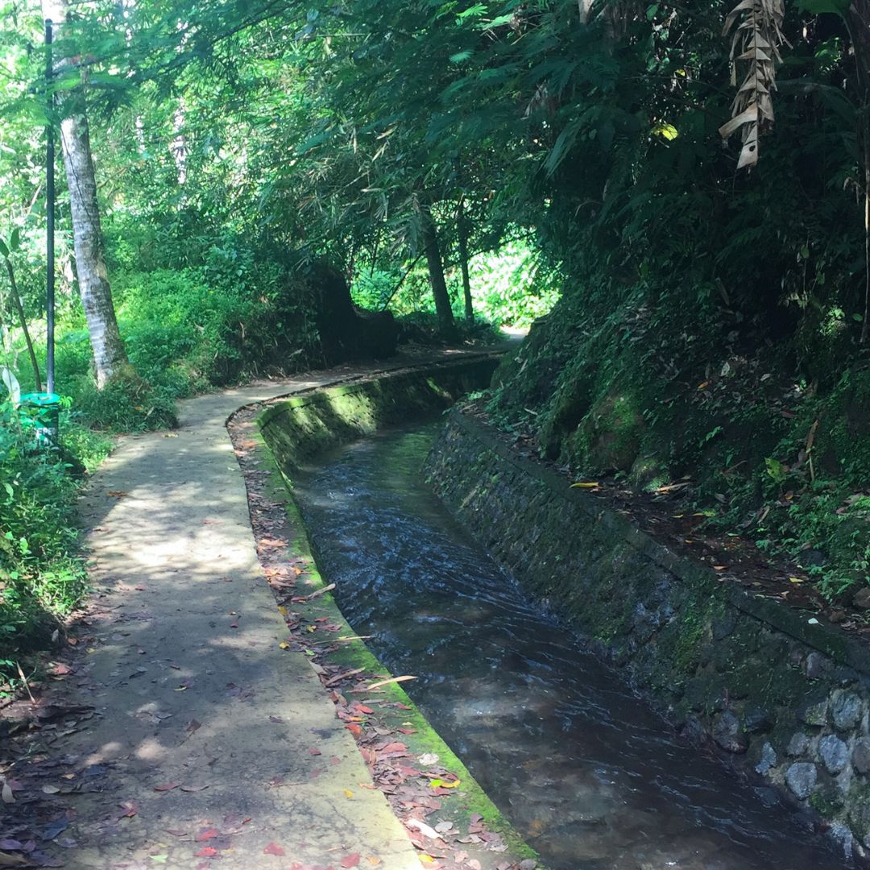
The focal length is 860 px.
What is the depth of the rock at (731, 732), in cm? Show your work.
Endpoints: (729, 710), (729, 752)
True span ≈ 23.4 cm
Span in pixels = 752 - 710 = 42 px
Depth = focal length · true span / span in pixels = 860 · 23.4 / 42 = 479.1 cm
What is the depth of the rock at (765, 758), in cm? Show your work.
Endpoints: (769, 742), (760, 773)
True span ≈ 17.3 cm
Span in pixels = √((769 - 760)² + (773 - 742)²) = 32 px
Depth = focal length · true span / span in pixels = 860 · 17.3 / 32 = 464.9 cm
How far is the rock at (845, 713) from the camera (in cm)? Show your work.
Endpoints: (845, 690), (845, 730)
True span ≈ 19.1 cm
Span in pixels = 730 - 690 = 40 px
Depth = focal length · true span / span in pixels = 860 · 19.1 / 40 = 410.6 cm
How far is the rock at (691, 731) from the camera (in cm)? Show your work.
Endpoints: (683, 719), (702, 745)
True span ≈ 19.5 cm
Span in pixels = √((702 - 683)² + (745 - 719)²) = 32 px
Depth = focal length · true span / span in pixels = 860 · 19.5 / 32 = 524.1 cm
